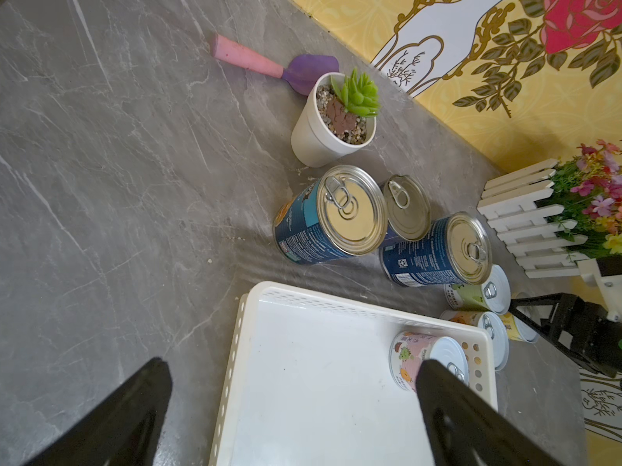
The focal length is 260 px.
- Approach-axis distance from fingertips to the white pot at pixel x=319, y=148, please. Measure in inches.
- Still 10.6 inches.
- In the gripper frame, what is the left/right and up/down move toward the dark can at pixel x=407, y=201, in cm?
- The alignment correction needed for the dark can at pixel x=407, y=201 in the gripper frame is 13.6 centimeters right and 2.3 centimeters down.
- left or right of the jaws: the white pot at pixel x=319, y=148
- Right!
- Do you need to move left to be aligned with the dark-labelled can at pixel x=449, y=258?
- nope
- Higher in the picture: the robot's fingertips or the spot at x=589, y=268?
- The spot at x=589, y=268 is higher in the picture.
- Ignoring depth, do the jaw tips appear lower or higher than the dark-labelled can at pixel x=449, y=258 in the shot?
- The jaw tips are lower in the shot.
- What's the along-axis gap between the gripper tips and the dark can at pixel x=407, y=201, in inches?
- 8.4 inches forward.
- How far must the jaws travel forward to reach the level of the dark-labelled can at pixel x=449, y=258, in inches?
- That'd be 7.6 inches.
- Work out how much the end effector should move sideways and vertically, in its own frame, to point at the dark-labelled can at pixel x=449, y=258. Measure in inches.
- The gripper should go 7.4 inches right and 3.2 inches down.
